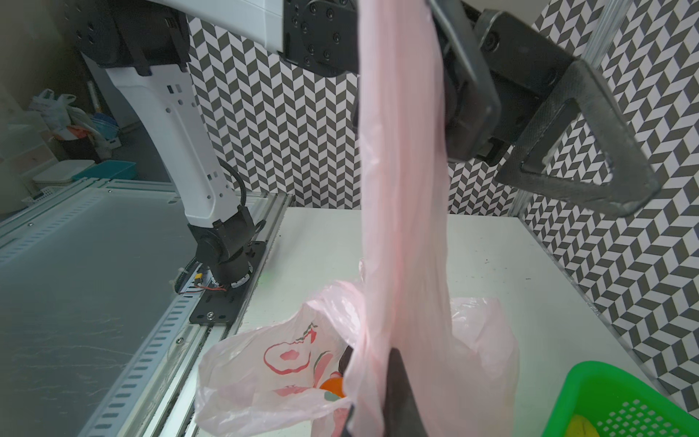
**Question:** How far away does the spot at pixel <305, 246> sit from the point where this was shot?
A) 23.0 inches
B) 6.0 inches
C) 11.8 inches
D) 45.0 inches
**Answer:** A)

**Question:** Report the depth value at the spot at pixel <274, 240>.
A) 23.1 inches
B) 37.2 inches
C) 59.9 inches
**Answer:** A)

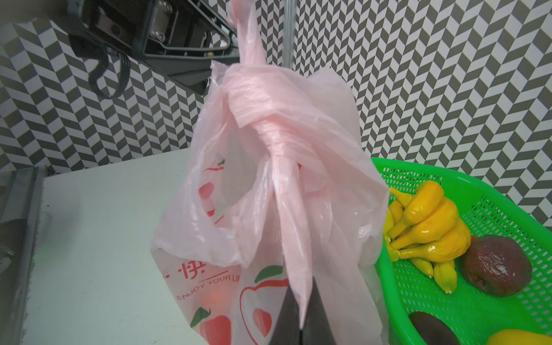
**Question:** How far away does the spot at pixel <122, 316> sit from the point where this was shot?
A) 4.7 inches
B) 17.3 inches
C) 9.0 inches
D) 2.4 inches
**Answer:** C)

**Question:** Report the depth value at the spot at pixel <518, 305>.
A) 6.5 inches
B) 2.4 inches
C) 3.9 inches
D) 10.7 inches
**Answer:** D)

